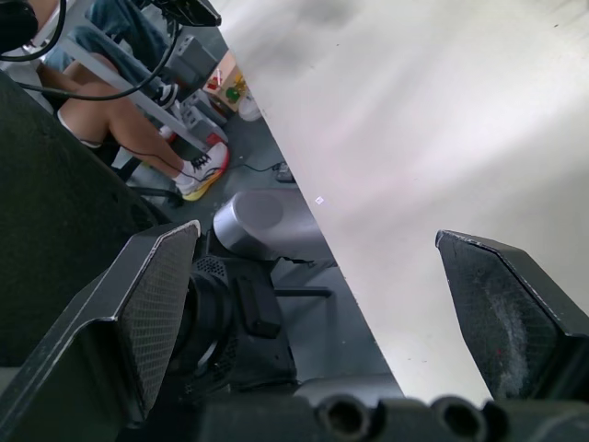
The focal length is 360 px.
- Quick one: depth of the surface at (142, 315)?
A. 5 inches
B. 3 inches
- B
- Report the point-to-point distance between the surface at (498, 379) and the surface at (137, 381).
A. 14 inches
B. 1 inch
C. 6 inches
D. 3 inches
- D
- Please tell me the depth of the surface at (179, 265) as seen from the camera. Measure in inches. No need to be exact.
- 3 inches
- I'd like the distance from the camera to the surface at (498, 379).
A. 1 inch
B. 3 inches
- B
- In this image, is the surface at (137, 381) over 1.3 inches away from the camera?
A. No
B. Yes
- B
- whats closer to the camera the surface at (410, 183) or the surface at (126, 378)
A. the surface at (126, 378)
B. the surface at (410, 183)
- A
